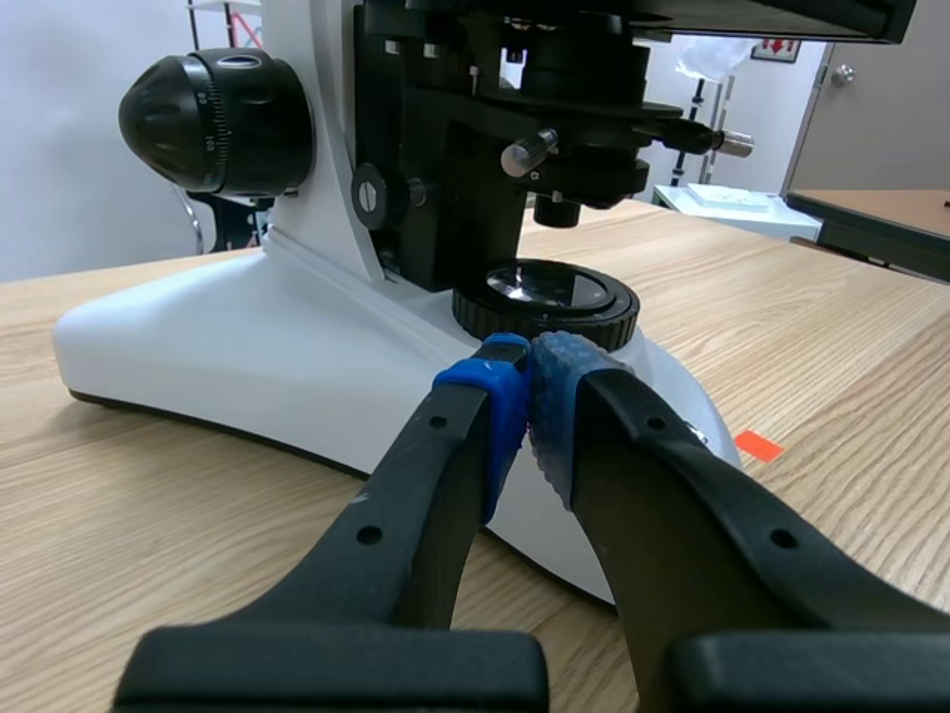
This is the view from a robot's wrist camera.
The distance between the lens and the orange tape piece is 28 centimeters.
